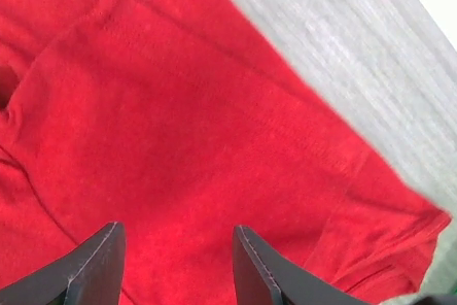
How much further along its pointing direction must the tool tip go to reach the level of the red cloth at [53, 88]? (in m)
0.101 m more.
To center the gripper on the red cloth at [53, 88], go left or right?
Left.
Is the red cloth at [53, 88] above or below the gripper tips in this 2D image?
In the 2D image, the red cloth at [53, 88] is above the gripper tips.
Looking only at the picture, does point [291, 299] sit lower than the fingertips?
Yes.
